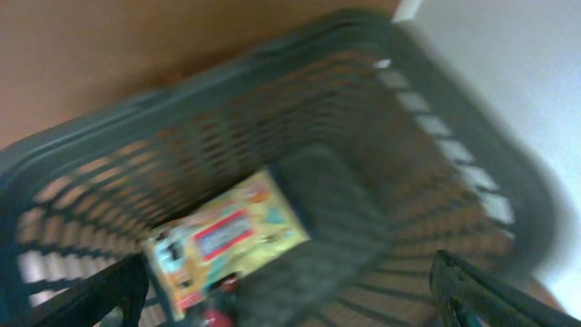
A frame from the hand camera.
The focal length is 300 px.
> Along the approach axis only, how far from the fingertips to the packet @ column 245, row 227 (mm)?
287mm.
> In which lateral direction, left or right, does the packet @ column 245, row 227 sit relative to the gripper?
Left.
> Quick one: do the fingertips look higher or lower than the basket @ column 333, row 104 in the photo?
Lower.
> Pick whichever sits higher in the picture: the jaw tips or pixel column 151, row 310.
The jaw tips.
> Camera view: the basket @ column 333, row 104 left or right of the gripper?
Right.
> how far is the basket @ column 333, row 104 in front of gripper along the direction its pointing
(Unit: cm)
34.4cm.
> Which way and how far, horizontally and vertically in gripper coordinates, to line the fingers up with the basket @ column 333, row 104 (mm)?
59mm to the right and 37mm down.
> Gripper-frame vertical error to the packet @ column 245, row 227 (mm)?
210mm down.
